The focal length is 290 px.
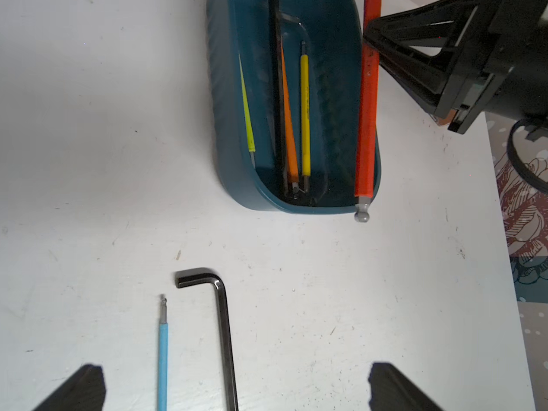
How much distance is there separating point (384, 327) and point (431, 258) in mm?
149

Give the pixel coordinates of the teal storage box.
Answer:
[219,90]

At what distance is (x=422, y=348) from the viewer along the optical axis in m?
0.413

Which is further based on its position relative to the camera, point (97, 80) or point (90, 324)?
point (97, 80)

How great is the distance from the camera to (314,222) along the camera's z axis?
33.2 centimetres

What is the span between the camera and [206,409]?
225mm

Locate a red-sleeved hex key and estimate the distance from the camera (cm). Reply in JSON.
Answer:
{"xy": [367, 113], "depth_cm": 24.2}

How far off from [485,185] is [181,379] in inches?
25.70

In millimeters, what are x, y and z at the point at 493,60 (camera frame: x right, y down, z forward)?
(118, -74, 177)

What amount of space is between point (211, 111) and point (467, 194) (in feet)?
1.659

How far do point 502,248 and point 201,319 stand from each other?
63.4 centimetres

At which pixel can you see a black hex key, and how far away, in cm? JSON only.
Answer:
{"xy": [228, 360], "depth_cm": 23.9}

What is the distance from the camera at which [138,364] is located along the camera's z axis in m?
0.201

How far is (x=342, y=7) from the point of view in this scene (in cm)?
33.3

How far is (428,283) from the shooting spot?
449mm

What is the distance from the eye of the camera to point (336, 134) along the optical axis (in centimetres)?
33.8

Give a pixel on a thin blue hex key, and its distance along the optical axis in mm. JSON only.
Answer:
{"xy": [163, 383], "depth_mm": 205}

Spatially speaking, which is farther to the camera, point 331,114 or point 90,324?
point 331,114

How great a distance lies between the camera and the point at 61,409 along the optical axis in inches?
2.58

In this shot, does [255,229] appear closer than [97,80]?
No

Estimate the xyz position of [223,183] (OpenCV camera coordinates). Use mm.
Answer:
(-47, -19, 260)
